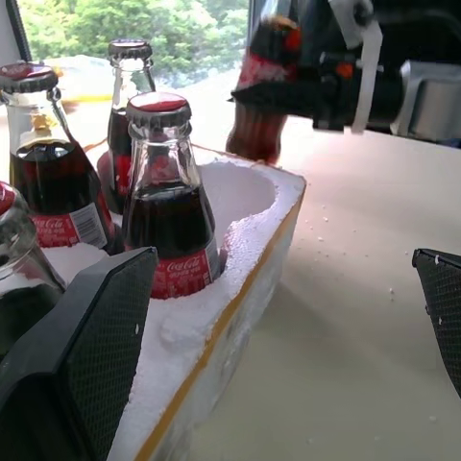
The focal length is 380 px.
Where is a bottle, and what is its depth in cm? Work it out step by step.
Location: (167, 215)
Edge pixels: (127, 200), (204, 189)
Size in pixels = √((204 - 127)² + (200 - 189)²) = 78 px
Actual size ≈ 3.9 cm
Depth = focal length · actual size / size in pixels = 380 · 3.9 / 78 = 19.0 cm
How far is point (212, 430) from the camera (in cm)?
22.3
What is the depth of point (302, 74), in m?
0.310
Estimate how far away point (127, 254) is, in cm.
9.4
